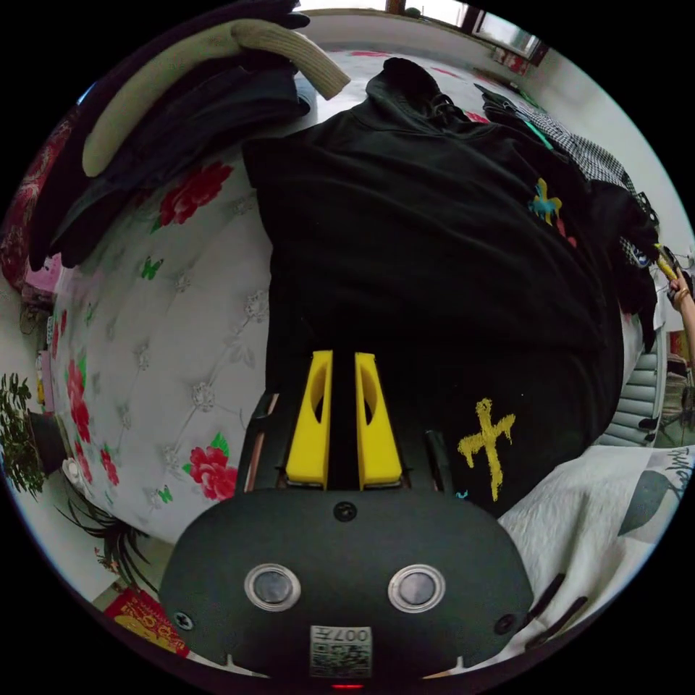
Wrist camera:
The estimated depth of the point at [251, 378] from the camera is 8.0 inches.
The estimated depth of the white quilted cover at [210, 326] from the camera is 8.1 inches.
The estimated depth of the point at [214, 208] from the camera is 8.5 inches.
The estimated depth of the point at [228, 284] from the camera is 8.2 inches.
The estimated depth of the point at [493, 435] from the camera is 7.3 inches.
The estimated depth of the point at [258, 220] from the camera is 8.4 inches.
